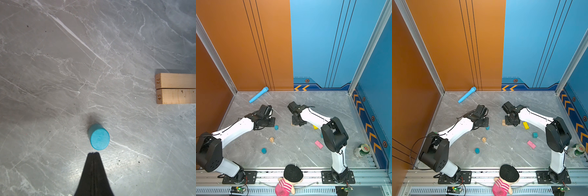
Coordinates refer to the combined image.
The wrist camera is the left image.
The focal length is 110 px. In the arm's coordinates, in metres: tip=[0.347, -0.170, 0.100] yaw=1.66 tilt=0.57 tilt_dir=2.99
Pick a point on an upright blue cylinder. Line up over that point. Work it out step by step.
Upright blue cylinder: at (99, 137)
Spot straight below the gripper: (84, 134)
Error right in the picture ~ 0.018 m
Error up in the picture ~ 0.001 m
Picture right, in the arm's axes = (cos(yaw), sin(yaw)) = (cos(1.66), sin(1.66)) = (-0.089, 0.996)
Picture up, in the arm's axes = (-sin(yaw), cos(yaw)) = (-0.996, -0.089)
Move = error right * picture right + error up * picture up = 0.018 * (-0.089, 0.996) + 0.001 * (-0.996, -0.089) = (-0.003, 0.018) m
Target = tip + move = (0.347, -0.170) + (-0.003, 0.018) = (0.344, -0.152) m
Length of the move = sqrt((-0.003)**2 + 0.018**2) = 0.018 m
Lined up to begin with (within 0.02 m)? 0.018 < 0.02, so yes
